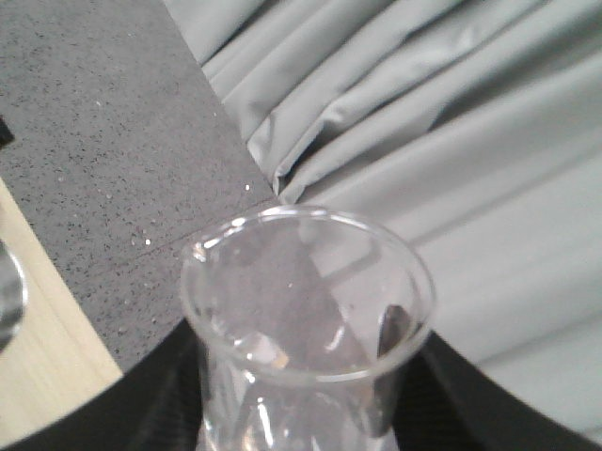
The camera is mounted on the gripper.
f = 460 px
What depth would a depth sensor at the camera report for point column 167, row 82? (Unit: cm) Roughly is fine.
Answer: 55 cm or so.
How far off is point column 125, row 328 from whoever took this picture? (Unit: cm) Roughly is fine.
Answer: Its depth is about 36 cm.
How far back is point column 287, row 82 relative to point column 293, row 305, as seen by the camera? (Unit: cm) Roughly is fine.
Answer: The gap is 42 cm.
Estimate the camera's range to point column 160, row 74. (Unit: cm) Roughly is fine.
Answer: 54 cm or so.
